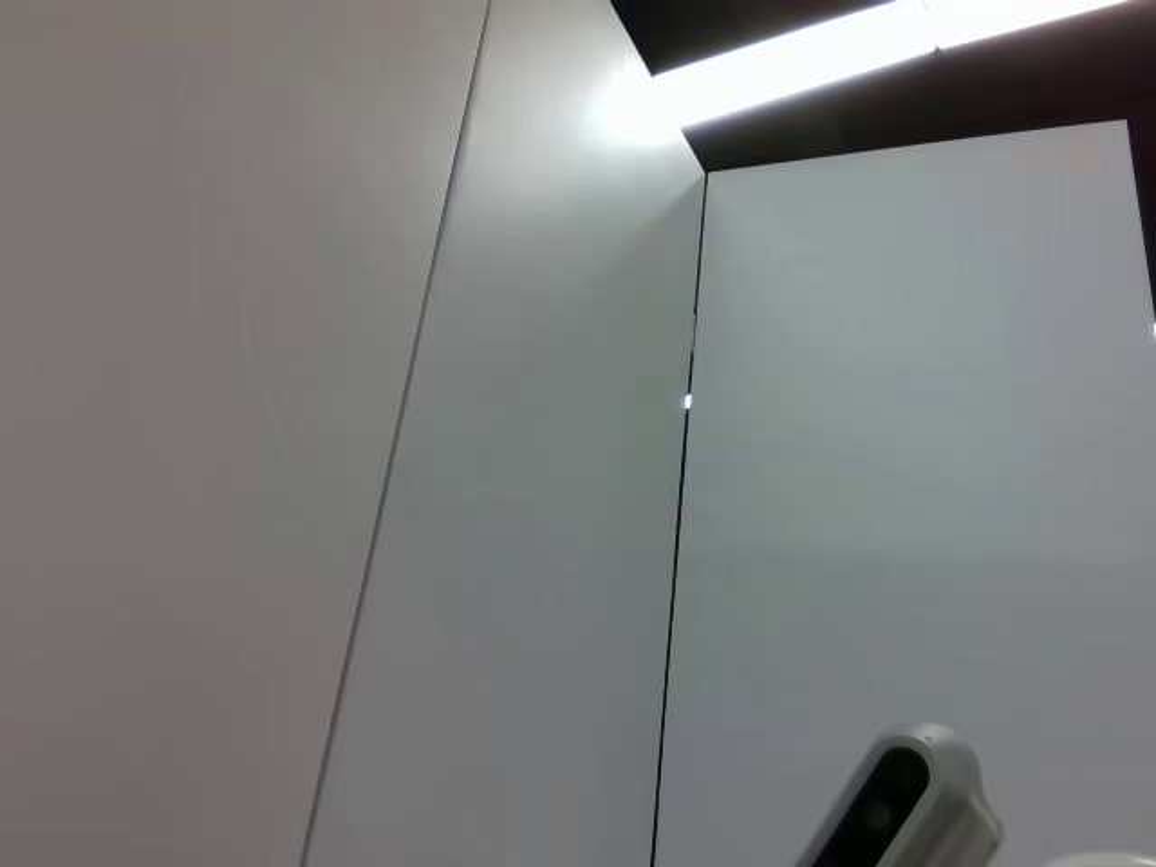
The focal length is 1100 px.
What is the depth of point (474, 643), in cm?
67.6
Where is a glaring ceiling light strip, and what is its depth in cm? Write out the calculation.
Location: (849, 46)
Opposite edges: (785, 34), (803, 91)
Size in pixels = sqrt((803 - 785)^2 + (91 - 34)^2) = 60 px
Physical size ≈ 14.2 cm
Depth = focal length * physical size / size in pixels = 1100 * 14.2 / 60 = 260.3 cm
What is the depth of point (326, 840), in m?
0.539
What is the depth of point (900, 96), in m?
2.841
